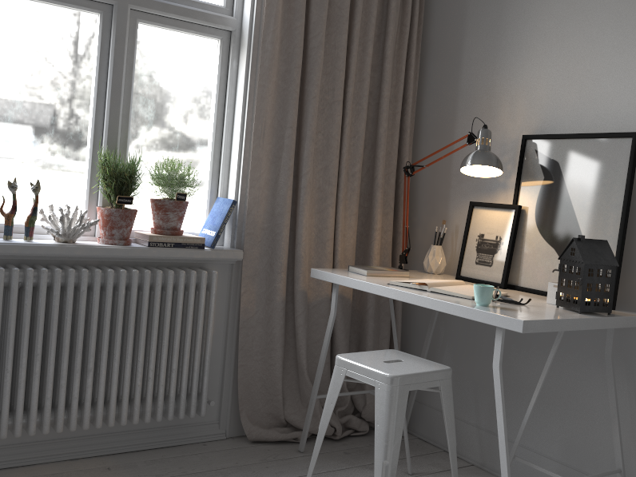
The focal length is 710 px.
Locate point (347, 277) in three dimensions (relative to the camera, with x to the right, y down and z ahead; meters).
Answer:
(0.11, 0.15, 2.72)

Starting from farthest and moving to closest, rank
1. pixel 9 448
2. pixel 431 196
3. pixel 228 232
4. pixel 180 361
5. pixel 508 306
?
pixel 431 196
pixel 228 232
pixel 180 361
pixel 9 448
pixel 508 306

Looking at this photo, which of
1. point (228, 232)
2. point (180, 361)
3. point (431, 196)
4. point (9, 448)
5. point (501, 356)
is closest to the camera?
point (501, 356)

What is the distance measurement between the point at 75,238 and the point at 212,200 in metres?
0.65

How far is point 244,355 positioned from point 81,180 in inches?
39.0

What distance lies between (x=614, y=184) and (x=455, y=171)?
0.84m

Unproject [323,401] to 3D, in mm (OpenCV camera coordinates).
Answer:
(26, 729, 3199)

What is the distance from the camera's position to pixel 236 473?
8.92 feet

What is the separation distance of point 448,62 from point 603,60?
811 millimetres

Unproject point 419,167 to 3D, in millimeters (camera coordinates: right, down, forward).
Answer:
(489, -342, 3399)

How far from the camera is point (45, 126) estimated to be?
8.75ft

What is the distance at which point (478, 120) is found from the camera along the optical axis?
122 inches

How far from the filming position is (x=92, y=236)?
2.78 m

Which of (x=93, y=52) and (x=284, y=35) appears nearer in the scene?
(x=93, y=52)

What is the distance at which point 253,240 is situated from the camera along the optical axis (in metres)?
3.00

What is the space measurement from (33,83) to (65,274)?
2.40 ft

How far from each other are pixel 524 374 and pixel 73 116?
6.70 ft

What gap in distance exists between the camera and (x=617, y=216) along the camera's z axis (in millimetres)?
2470

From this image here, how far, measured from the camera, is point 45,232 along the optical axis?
268cm

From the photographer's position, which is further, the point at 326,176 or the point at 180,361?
the point at 326,176

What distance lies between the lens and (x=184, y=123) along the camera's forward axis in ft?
9.77

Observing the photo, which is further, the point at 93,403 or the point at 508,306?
the point at 93,403

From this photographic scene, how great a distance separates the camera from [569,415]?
8.80 feet
